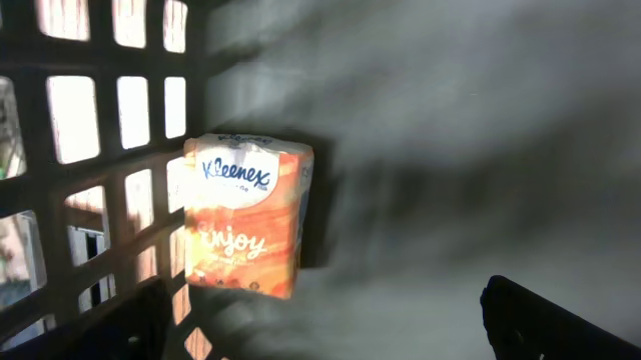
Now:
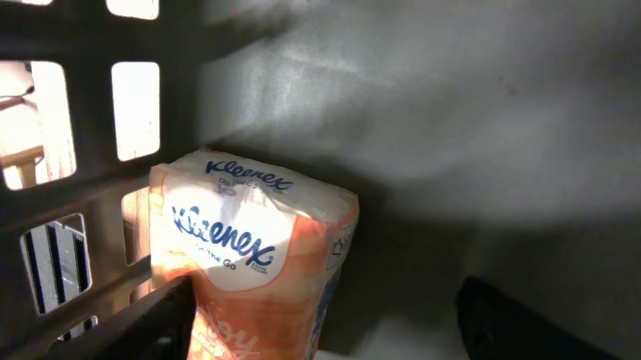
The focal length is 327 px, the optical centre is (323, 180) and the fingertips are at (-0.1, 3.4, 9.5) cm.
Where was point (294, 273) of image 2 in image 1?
[283, 186]
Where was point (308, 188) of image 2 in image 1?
[282, 143]
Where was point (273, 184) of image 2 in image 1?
[262, 141]
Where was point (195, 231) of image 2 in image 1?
[220, 173]
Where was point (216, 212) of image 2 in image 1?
[232, 159]
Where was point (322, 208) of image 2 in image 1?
[293, 149]
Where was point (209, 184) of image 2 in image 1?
[224, 145]
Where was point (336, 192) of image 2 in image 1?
[298, 144]
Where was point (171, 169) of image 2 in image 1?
[199, 140]
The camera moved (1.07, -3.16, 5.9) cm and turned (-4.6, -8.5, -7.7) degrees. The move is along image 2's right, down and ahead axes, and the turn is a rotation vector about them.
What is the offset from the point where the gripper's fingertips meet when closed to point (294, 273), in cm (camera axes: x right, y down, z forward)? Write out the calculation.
In image 1: (283, 186)
Lens distortion: small
Corrected for the turn = (283, 186) rotated by (4.6, 8.5, 7.7) degrees = (333, 158)
Shift in y = 158 - 273 = -115 px
Pixels from centre = 158 - 180 = -22 px
Depth = (focal length * move down - pixels from centre * move ahead) / shift = (327 * (-3.16) - (-22) * 5.9) / (-115) = (-1033.32 - (-129.8)) / (-115) = -903.52 / (-115) = 7.9 cm
Right of the camera = (x - centre x) * depth / focal length = (294 - 323) * 7.9 / 327 = -0.7 cm
Down from the camera = (y - centre y) * depth / focal length = (273 - 180) * 7.9 / 327 = 2.2 cm
Offset = (right, down, depth) - fingertips = (-0.7, 2.2, 7.9) - (-0.1, 3.4, 9.5) = (-0.6, -1.2, -1.6) cm
Would closing now pinch that exact spot? maybe
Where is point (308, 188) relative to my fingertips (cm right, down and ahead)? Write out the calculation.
In image 1: (282, 143)
Lens distortion: small
Corrected for the turn = (282, 143) rotated by (4.6, 8.5, 7.7) degrees = (338, 115)
Shift in y = 115 - 188 = -73 px
Pixels from centre = 115 - 180 = -65 px
Depth = (focal length * move down - pixels from centre * move ahead) / shift = (327 * (-3.16) - (-65) * 5.9) / (-73) = (-1033.32 - (-383.5)) / (-73) = -649.82 / (-73) = 8.9 cm
Right of the camera = (x - centre x) * depth / focal length = (308 - 323) * 8.9 / 327 = -0.4 cm
Down from the camera = (y - centre y) * depth / focal length = (188 - 180) * 8.9 / 327 = 0.2 cm
Offset = (right, down, depth) - fingertips = (-0.4, 0.2, 8.9) - (-0.1, 3.4, 9.5) = (-0.3, -3.2, -0.6) cm
Would closing now pinch that exact spot? no
